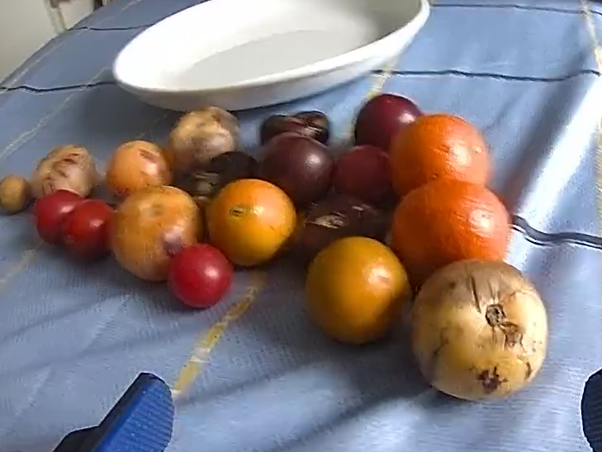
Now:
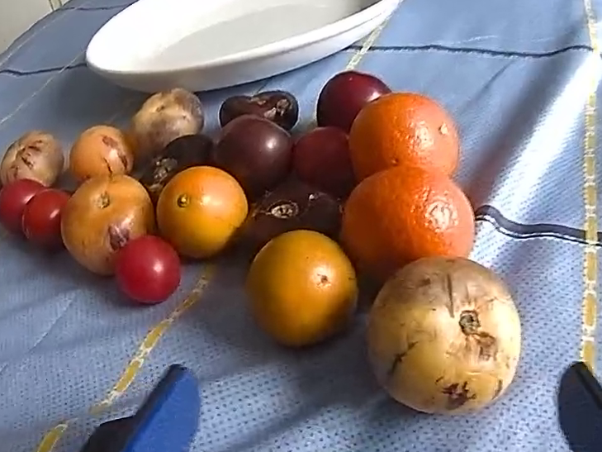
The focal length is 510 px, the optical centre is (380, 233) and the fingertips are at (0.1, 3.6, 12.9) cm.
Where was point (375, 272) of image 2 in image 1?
[421, 274]
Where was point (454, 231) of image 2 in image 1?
[496, 237]
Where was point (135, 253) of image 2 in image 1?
[188, 260]
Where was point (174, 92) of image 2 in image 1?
[211, 111]
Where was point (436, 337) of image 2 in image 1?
[463, 332]
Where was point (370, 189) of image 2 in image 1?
[418, 200]
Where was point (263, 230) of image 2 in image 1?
[312, 238]
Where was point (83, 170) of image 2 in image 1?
[121, 183]
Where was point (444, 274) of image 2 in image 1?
[468, 276]
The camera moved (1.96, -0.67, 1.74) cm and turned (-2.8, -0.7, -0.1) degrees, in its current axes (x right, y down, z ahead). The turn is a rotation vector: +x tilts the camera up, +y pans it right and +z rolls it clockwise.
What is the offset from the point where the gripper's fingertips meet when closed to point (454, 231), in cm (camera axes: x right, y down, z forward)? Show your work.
In image 1: (496, 237)
Lens distortion: small
Corrected for the turn = (496, 237) rotated by (2.8, 0.7, 0.1) degrees = (503, 212)
Parallax in x = 503 - 454 = 49 px
Pixels from centre = 503 - 380 = 123 px
Depth = (focal length * move right - pixels from centre * move ahead) / parallax = (510 * 1.96 - 123 * 1.74) / 49 = (999.6 - 214.02) / 49 = 785.58 / 49 = 16.0 cm
Right of the camera = (x - centre x) * depth / focal length = (454 - 380) * 16.0 / 510 = 2.3 cm
Down from the camera = (y - centre y) * depth / focal length = (231 - 233) * 16.0 / 510 = -0.1 cm
Offset = (right, down, depth) - fingertips = (2.3, -0.1, 16.0) - (0.1, 3.6, 12.9) = (2.2, -3.7, 3.1) cm
Between the fingers? no
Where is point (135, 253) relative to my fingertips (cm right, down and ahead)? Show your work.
In image 1: (188, 260)
Lens distortion: too large to triangulate
Depth: about 17.9 cm
Right of the camera: about -9.4 cm
Down from the camera: about 0.8 cm
Offset = (right, down, depth) - fingertips = (-9.4, 0.8, 17.9) - (0.1, 3.6, 12.9) = (-9.5, -2.8, 5.0) cm
Between the fingers? no
